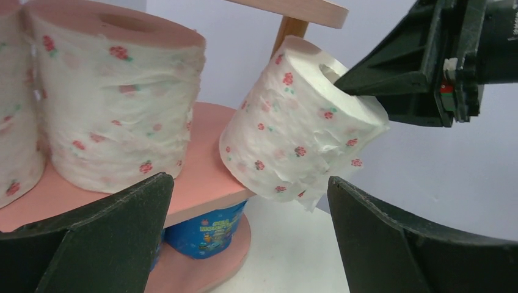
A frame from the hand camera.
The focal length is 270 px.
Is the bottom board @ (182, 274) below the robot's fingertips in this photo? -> Yes.
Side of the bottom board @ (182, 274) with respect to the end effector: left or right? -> Left.
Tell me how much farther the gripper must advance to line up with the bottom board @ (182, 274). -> 0.6 cm.
